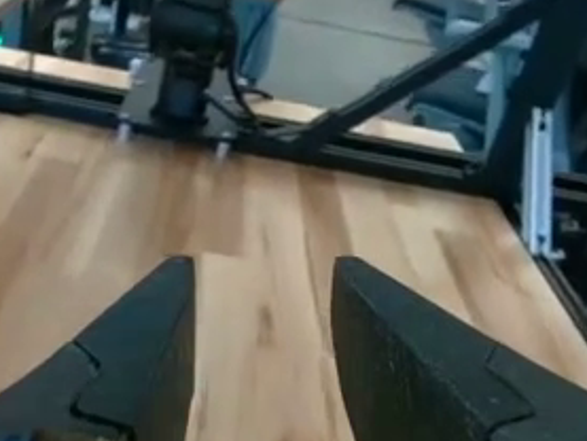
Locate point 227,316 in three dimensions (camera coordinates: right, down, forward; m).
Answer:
(-0.050, 0.070, 0.510)

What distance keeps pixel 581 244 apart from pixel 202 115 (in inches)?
17.77

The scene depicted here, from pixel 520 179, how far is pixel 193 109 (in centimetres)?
36.1

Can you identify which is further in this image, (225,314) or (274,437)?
(225,314)

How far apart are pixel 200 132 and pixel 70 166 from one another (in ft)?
0.50

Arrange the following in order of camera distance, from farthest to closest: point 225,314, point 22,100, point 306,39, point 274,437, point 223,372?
point 306,39, point 22,100, point 225,314, point 223,372, point 274,437

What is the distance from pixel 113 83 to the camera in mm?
838

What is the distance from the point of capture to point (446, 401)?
7.0cm

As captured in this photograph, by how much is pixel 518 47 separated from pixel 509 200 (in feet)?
0.55

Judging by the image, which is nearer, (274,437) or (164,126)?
(274,437)

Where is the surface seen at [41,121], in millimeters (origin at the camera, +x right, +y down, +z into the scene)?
(-274, -106, 712)

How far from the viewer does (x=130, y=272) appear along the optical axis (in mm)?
526

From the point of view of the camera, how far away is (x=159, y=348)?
73mm

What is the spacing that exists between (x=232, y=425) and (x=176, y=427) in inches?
13.89

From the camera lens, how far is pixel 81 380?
6.5 cm

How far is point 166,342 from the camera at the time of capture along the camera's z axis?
74mm

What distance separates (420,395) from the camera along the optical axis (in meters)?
0.08

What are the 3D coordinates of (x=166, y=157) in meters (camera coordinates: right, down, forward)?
(-0.134, -0.066, 0.706)

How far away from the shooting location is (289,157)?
765 mm

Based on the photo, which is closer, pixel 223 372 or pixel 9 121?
pixel 223 372

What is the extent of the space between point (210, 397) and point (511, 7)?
1.618ft

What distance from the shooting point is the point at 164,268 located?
0.10 m

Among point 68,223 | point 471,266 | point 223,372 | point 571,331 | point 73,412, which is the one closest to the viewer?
point 73,412
